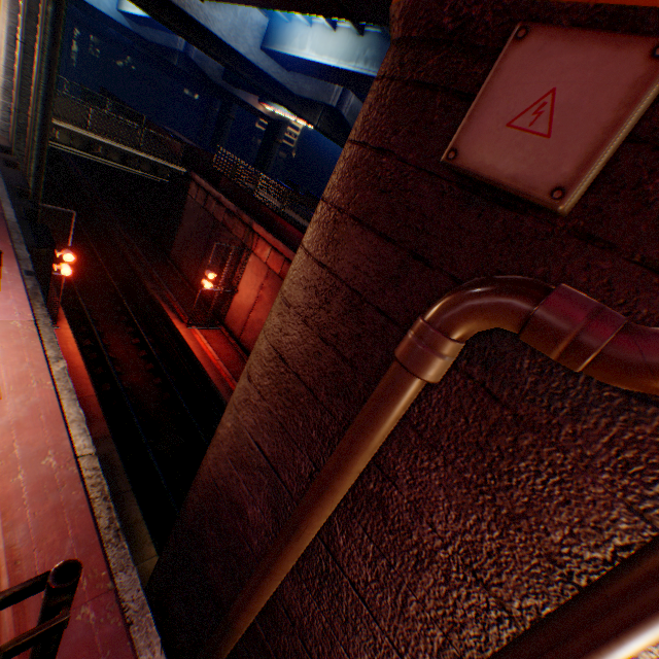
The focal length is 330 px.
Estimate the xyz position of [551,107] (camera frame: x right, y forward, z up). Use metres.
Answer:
(0.89, 1.32, 0.89)

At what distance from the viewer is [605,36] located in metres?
1.21

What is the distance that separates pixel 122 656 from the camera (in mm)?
1866

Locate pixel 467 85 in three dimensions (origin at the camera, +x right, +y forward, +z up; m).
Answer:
(0.71, 1.69, 1.25)

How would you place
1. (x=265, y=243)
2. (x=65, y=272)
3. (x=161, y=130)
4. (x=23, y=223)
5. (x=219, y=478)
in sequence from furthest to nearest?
(x=161, y=130) > (x=265, y=243) > (x=65, y=272) > (x=23, y=223) > (x=219, y=478)

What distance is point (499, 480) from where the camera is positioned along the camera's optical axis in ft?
5.27

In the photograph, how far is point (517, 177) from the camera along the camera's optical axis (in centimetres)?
140

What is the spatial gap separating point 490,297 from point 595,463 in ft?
2.72

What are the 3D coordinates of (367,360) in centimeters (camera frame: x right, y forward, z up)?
(24, 209, -20)

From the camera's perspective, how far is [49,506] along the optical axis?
7.54 feet

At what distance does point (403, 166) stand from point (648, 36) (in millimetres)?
1037

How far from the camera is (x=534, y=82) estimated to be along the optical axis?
135cm

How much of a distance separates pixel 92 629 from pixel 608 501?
9.07 ft

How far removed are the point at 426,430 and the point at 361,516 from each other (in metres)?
0.77

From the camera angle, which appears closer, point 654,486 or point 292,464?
point 654,486

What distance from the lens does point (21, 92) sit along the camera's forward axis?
44.2 ft

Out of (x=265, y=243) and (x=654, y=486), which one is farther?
(x=265, y=243)

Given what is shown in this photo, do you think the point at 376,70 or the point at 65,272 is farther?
the point at 376,70

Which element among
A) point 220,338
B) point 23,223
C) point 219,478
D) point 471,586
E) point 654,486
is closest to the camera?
point 654,486

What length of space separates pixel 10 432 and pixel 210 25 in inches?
810

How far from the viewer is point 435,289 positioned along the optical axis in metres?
1.81

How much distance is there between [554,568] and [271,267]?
1601cm

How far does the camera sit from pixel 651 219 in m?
1.26
